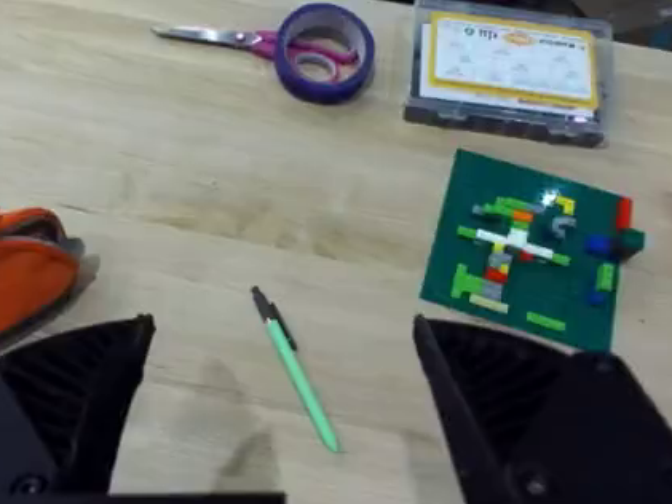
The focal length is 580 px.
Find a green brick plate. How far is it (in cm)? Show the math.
Pixel: (533, 260)
Edges: (437, 224), (618, 277)
Size in pixels = sqrt((618 - 437)^2 + (277 - 224)^2) = 189 px
Physical size ≈ 15.3 cm
Depth = focal length * physical size / size in pixels = 580 * 15.3 / 189 = 47.0 cm
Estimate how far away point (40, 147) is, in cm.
54.4
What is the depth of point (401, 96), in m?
0.581
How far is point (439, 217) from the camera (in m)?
0.528
